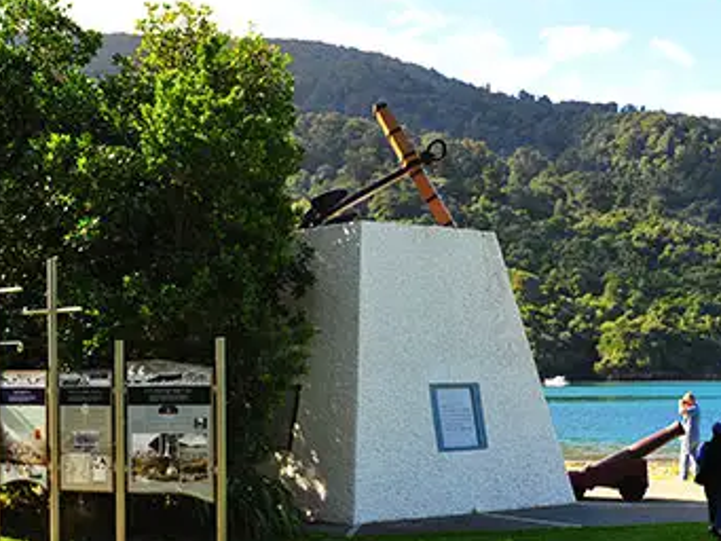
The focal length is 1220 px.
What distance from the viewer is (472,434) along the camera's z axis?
16657 mm

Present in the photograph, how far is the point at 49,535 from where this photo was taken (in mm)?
14494

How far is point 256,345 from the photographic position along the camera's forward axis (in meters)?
14.4

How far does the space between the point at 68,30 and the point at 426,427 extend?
7389mm

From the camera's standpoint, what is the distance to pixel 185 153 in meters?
14.3

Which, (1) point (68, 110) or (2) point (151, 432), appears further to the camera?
(1) point (68, 110)

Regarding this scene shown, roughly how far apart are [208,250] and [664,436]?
329 inches

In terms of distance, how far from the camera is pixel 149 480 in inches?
523

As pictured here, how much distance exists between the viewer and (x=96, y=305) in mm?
13920

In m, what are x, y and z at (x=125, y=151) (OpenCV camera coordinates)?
(-2.78, -1.41, 14.48)

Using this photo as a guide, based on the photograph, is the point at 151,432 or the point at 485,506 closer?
the point at 151,432

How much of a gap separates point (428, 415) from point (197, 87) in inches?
205

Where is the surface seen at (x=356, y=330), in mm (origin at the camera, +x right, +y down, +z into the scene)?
(-56, 771, 15649)

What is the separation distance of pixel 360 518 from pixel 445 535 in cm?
130

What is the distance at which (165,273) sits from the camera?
14407 mm

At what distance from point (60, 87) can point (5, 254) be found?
2.35 metres

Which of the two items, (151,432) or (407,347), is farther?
(407,347)

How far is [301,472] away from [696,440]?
9.24m

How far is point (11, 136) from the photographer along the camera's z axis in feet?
52.7

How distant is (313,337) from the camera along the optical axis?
15965 mm

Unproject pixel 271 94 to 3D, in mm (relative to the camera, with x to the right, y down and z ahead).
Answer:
(-1233, -2448, 17000)
